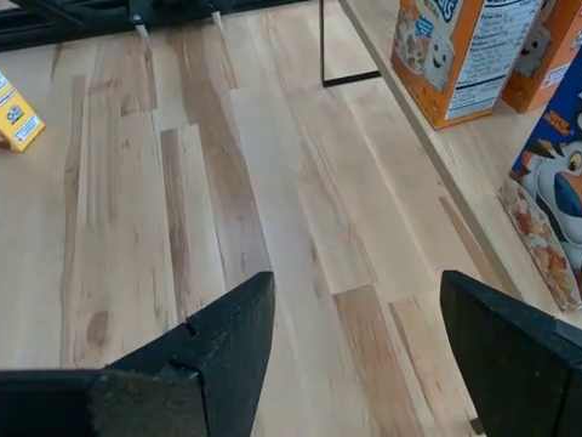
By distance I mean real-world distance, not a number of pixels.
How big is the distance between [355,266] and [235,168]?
171mm

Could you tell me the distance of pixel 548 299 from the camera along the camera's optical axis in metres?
0.178

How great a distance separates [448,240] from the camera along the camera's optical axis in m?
0.363

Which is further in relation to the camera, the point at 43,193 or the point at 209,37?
the point at 209,37

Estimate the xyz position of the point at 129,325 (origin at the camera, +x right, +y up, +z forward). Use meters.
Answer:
(-0.136, -0.091, 0.345)

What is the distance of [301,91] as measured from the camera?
19.41 inches

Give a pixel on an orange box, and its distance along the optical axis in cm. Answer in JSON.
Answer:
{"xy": [456, 55], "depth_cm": 20.0}

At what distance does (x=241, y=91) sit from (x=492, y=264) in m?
0.391

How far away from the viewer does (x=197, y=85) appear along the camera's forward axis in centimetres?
51.3

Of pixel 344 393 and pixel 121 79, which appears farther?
pixel 121 79

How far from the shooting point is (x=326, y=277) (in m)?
0.354

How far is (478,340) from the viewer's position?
3.22 inches

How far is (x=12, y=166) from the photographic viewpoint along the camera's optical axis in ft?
1.497

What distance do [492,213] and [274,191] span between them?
0.794 feet

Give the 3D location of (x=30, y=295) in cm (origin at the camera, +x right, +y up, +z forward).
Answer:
(-23.0, -6.8, 36.7)

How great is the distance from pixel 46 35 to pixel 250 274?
481mm

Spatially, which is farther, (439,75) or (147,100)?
(147,100)

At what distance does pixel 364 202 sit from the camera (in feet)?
1.295
